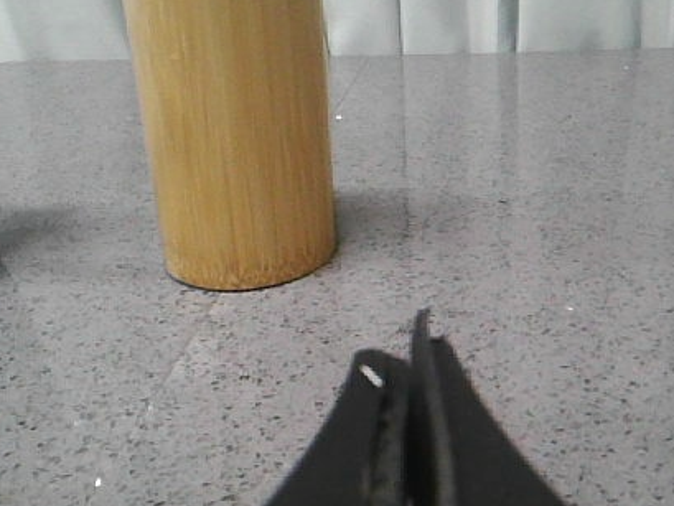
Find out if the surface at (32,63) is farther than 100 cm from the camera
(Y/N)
N
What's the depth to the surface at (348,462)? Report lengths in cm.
roughly 8.4 cm
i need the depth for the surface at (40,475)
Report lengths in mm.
roughly 265 mm
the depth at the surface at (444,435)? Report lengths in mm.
roughly 88 mm
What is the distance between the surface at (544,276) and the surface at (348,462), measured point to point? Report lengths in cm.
roughly 28.0 cm
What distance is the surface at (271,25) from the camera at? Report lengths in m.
roughly 0.314 m
